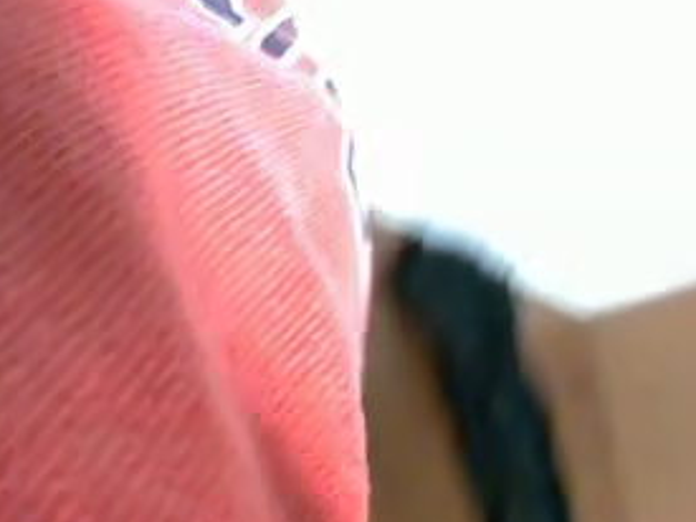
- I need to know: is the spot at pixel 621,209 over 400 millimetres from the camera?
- yes
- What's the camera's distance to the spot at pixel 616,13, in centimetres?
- roughly 47.8 centimetres
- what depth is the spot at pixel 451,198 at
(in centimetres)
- roughly 67.8 centimetres
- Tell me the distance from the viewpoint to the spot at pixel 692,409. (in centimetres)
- roughly 90.3 centimetres
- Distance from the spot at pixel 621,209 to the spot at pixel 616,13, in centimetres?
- roughly 29.7 centimetres
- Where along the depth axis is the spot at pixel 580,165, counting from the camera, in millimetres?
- roughly 658 millimetres
